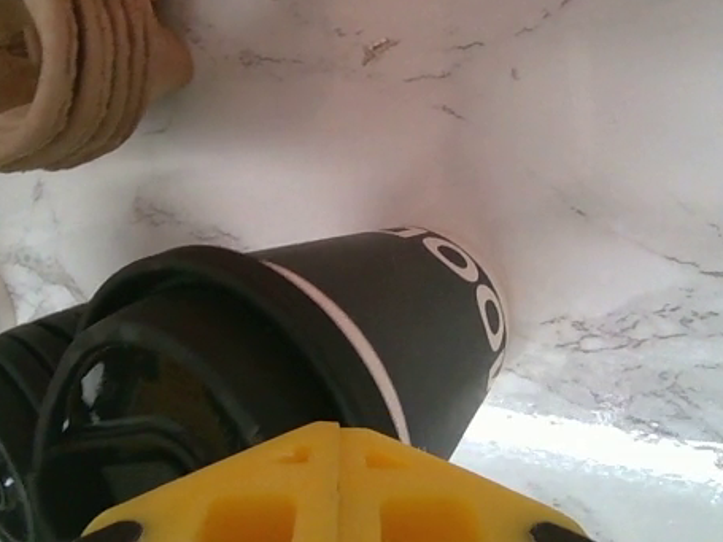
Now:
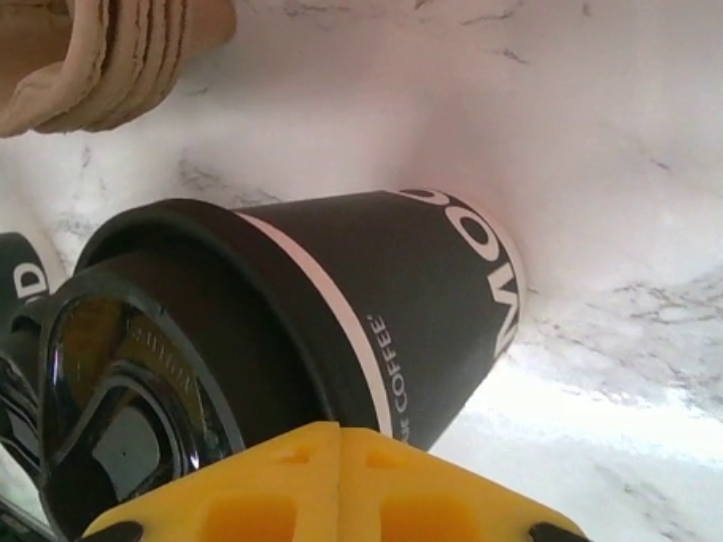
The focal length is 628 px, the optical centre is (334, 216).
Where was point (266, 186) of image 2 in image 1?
[221, 224]
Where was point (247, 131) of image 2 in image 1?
[202, 171]
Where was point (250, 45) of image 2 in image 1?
[206, 90]
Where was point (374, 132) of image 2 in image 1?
[324, 176]
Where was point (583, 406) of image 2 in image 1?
[516, 428]
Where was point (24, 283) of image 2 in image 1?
out of view
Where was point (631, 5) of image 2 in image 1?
[552, 72]
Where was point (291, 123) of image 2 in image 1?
[246, 164]
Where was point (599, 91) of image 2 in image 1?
[526, 145]
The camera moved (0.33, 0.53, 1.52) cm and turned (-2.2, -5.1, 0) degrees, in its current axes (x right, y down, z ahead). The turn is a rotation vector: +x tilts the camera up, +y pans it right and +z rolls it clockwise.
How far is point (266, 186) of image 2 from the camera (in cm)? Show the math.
Match in image 1: (221, 224)
Lens distortion: small
With the camera's turn undone = (221, 224) rotated by (2.2, 5.1, 0) degrees = (278, 200)
Disparity in y = 200 − 186 = 14 px
Pixels from centre = 200 − 216 = -16 px
Depth = (focal length × move down − pixels from centre × move ahead) ÷ disparity = (628 × 0.53 − (-16) × 1.52) ÷ 14 = (332.84 − (-24.32)) ÷ 14 = 357.16 ÷ 14 = 25.5 cm
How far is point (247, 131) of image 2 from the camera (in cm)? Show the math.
Match in image 1: (202, 171)
Lens distortion: small
With the camera's turn undone = (202, 171) rotated by (2.2, 5.1, 0) degrees = (259, 148)
Disparity in y = 148 − 131 = 17 px
Pixels from centre = 148 − 216 = -68 px
Depth = (focal length × move down − pixels from centre × move ahead) ÷ disparity = (628 × 0.53 − (-68) × 1.52) ÷ 17 = (332.84 − (-103.36)) ÷ 17 = 436.2 ÷ 17 = 25.7 cm
